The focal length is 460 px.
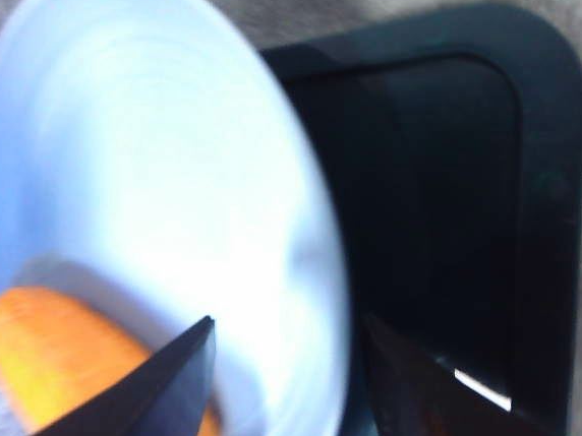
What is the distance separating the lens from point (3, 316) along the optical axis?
0.630ft

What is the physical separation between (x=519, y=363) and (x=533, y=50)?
7.2 centimetres

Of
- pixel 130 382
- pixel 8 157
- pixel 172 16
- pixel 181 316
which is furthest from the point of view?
pixel 8 157

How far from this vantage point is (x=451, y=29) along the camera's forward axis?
0.11m

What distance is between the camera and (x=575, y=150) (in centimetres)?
9.8

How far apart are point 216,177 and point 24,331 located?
0.341 feet

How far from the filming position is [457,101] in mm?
114

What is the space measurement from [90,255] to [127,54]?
0.298 feet

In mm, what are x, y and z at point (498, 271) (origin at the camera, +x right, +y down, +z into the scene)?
(50, 13, 112)

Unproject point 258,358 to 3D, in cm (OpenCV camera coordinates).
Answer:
(-1.1, 4.7, 15.3)

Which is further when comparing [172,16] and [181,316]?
[181,316]

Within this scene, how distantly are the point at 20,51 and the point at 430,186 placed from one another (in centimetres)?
16.3

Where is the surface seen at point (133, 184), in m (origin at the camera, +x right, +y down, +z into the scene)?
(-0.063, -0.013, 0.182)

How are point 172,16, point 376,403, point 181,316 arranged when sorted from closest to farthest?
1. point 376,403
2. point 172,16
3. point 181,316

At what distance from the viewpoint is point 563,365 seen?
4.12 inches

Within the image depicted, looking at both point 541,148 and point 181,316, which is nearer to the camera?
point 541,148

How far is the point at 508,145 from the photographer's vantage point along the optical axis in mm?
108

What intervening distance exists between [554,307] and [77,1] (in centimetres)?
17.0

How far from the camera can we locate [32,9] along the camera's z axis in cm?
16.5

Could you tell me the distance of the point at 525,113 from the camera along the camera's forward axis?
0.335 feet

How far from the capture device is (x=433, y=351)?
0.12 m

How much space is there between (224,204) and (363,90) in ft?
0.20

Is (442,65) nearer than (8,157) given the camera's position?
Yes
